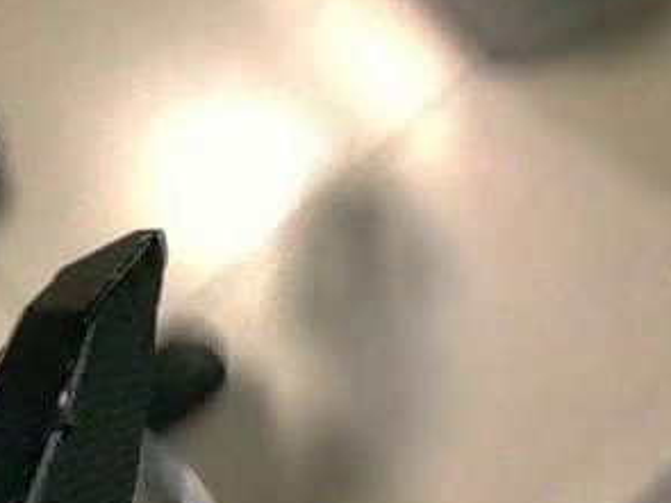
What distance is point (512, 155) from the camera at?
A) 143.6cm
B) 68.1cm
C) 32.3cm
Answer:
B)
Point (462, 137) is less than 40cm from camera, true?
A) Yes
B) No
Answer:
B)
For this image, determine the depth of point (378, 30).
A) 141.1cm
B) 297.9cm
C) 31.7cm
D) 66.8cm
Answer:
D)
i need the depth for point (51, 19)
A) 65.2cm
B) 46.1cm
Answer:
A)
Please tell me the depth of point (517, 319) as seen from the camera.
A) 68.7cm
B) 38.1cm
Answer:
A)
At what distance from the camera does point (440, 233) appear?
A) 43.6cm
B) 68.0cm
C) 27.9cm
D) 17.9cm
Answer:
B)
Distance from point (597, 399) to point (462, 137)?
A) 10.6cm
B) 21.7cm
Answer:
B)
